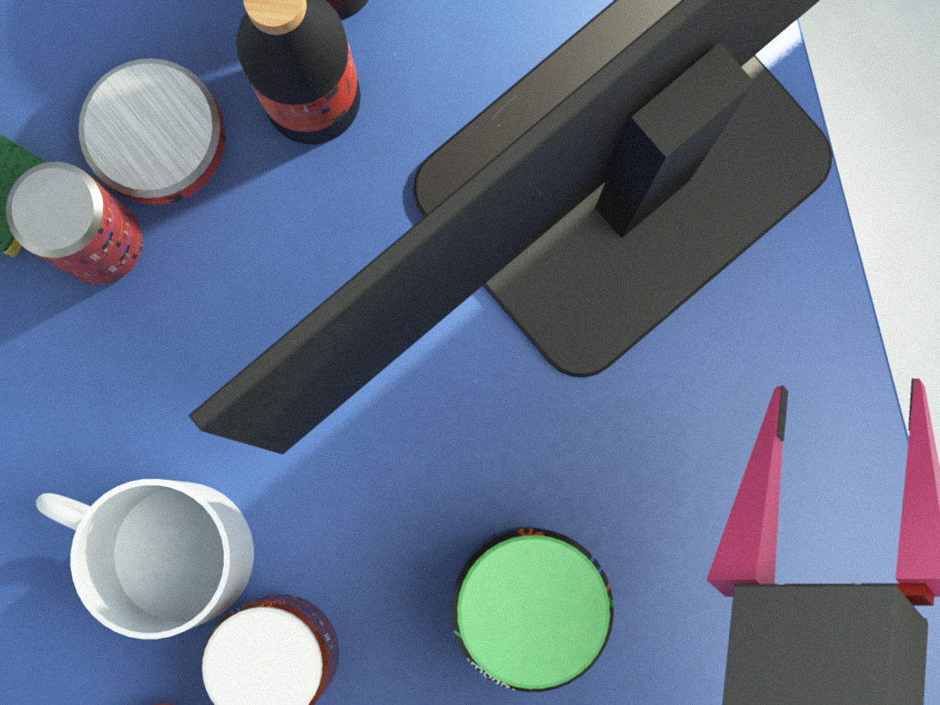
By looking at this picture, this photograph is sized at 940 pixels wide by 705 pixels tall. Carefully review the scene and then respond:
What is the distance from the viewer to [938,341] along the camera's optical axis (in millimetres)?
2078

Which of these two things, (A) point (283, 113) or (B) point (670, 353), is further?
(B) point (670, 353)

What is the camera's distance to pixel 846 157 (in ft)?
6.872

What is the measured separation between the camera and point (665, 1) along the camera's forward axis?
1176 millimetres

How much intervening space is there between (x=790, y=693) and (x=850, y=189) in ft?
4.476

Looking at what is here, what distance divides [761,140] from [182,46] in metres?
0.362

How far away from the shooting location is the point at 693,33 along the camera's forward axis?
2.673 ft

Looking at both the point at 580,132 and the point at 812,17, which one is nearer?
the point at 580,132

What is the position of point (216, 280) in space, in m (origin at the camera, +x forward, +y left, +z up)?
(1.173, 0.155, 0.044)

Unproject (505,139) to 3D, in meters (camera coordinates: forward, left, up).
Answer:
(1.170, -0.022, 0.130)

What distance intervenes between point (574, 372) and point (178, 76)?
0.976ft

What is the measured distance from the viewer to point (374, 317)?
849 mm

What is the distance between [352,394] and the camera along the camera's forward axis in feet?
3.524

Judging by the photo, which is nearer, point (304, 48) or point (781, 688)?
point (781, 688)

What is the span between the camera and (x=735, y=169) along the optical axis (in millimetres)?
1168

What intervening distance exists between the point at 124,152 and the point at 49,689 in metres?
0.327

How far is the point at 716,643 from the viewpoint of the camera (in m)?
1.154
